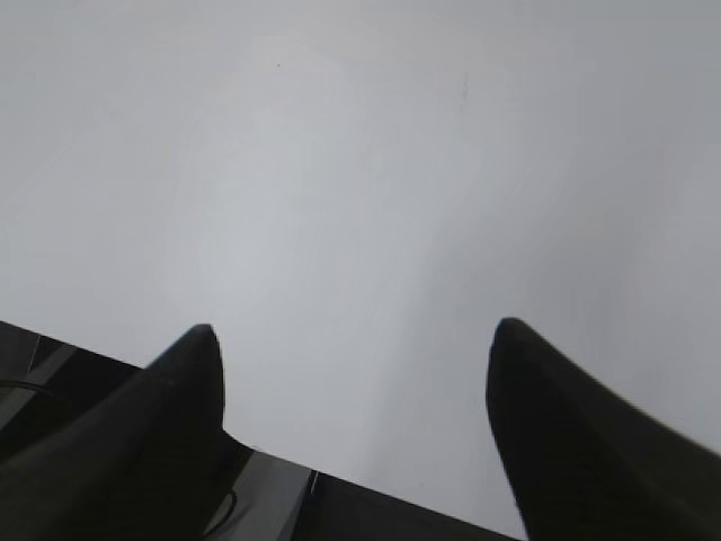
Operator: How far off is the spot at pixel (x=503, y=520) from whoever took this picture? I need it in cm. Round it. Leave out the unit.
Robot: 32
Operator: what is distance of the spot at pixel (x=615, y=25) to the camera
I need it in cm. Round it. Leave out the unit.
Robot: 31
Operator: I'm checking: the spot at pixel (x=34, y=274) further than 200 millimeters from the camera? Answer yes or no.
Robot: yes
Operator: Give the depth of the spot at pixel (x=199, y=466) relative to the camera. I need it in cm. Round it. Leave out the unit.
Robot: 11
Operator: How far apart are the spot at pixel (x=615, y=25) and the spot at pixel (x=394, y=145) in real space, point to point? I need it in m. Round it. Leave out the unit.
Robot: 0.14
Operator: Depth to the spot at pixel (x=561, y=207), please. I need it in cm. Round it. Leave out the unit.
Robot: 31
